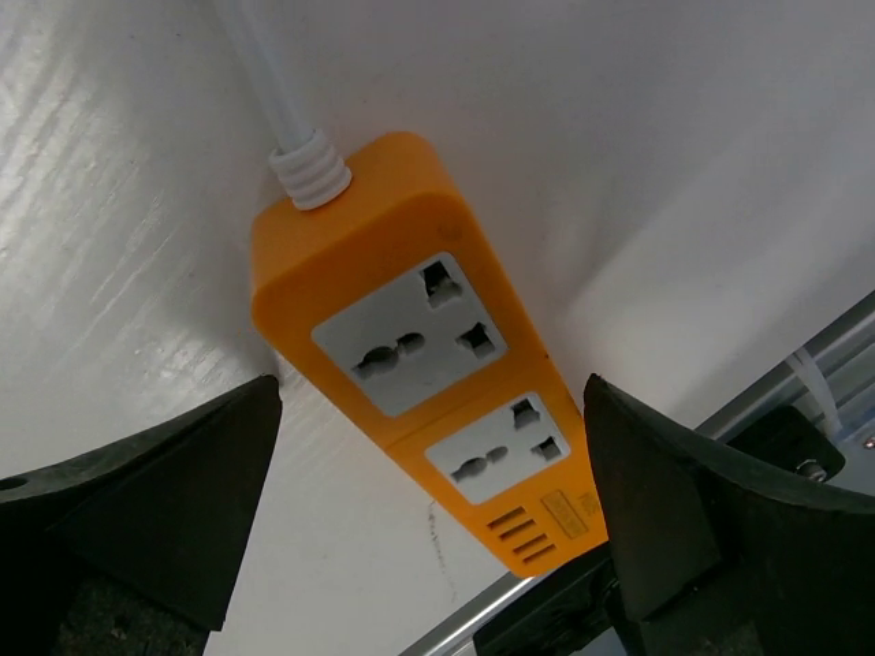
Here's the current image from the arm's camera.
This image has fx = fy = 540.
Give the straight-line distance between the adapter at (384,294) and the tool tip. Distance is 4.9cm.
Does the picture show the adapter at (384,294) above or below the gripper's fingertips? The adapter at (384,294) appears above the gripper's fingertips in the picture.
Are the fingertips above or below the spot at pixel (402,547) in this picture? In the picture, the fingertips are above the spot at pixel (402,547).
